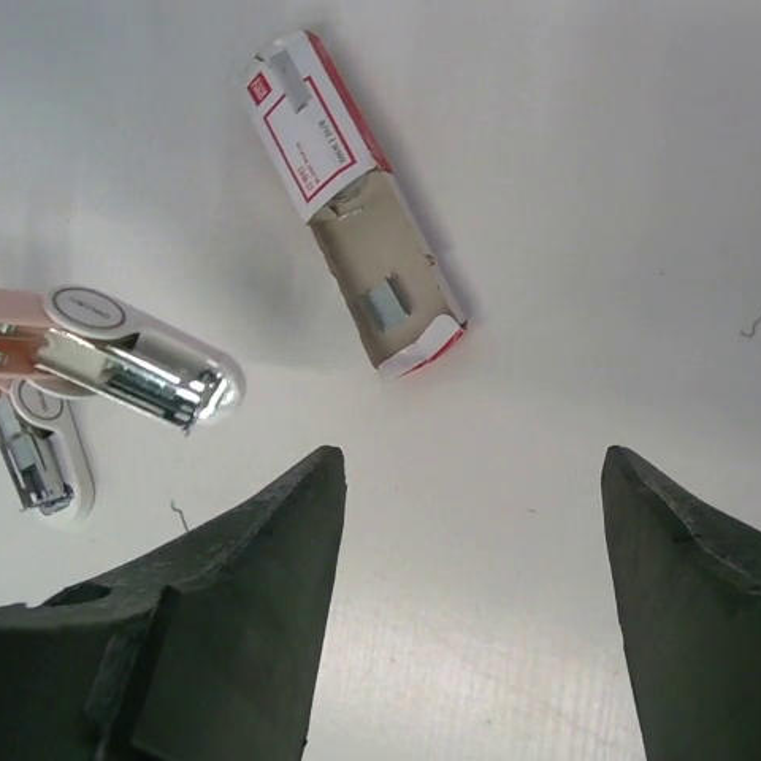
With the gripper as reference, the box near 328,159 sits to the left.
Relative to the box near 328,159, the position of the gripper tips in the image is lower.
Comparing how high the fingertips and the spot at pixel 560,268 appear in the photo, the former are lower.
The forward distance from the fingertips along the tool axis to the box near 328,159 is 14.5 centimetres.
